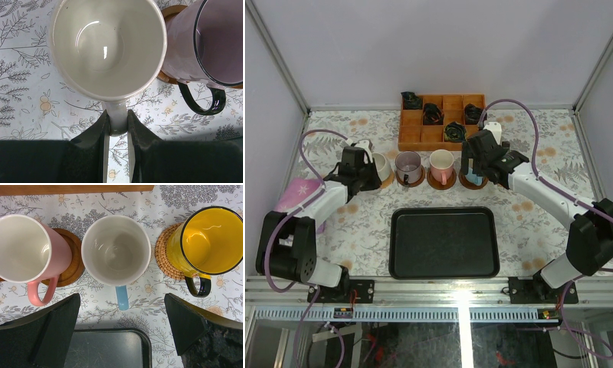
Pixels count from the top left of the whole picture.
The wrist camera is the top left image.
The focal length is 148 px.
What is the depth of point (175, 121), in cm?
23.7
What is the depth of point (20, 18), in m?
0.169
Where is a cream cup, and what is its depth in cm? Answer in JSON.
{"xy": [108, 46], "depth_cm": 14.4}
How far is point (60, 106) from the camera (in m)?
0.193
